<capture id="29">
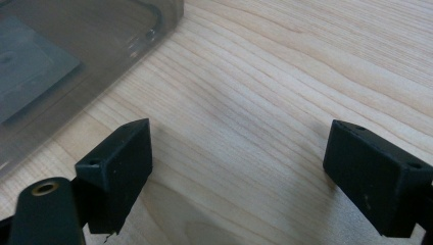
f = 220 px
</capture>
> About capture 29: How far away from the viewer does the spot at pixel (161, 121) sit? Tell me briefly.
About 11.2 cm from the camera.
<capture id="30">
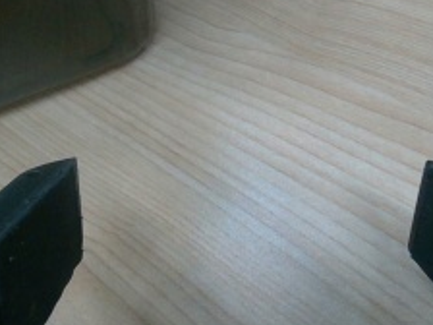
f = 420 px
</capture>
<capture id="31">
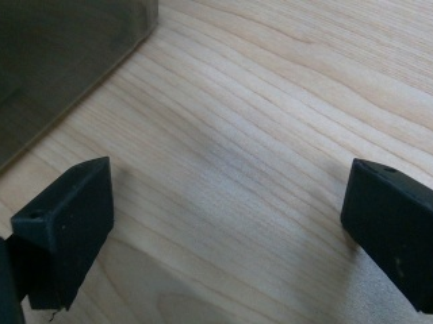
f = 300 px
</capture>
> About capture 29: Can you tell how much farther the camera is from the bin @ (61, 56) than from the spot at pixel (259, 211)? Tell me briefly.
Around 4.0 cm deeper.
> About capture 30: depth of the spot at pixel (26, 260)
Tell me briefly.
Looks like 7.0 cm.
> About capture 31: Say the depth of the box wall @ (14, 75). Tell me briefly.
It's about 8.7 cm away.
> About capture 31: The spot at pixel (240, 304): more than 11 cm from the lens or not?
No
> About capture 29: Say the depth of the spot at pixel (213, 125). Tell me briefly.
Approximately 11.1 cm.
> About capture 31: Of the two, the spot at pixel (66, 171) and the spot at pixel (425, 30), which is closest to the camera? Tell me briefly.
The spot at pixel (66, 171) is in front.
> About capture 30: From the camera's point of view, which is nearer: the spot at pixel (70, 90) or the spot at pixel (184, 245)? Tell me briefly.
Going with the spot at pixel (184, 245).
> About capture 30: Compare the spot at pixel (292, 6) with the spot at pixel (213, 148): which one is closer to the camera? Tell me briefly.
The spot at pixel (213, 148) is closer to the camera.
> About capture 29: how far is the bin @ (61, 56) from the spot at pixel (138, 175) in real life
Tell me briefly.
Around 10.3 cm, point to point.
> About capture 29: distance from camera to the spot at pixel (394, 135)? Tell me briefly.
The spot at pixel (394, 135) sits about 10.8 cm away.
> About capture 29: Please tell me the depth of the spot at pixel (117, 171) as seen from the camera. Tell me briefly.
The spot at pixel (117, 171) sits about 6.5 cm away.
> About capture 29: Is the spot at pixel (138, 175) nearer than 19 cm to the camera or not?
Yes
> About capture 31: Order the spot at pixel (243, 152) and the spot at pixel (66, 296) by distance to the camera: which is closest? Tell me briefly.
The spot at pixel (66, 296) is closer.
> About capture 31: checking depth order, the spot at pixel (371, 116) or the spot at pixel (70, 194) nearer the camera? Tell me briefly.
That would be the spot at pixel (70, 194).
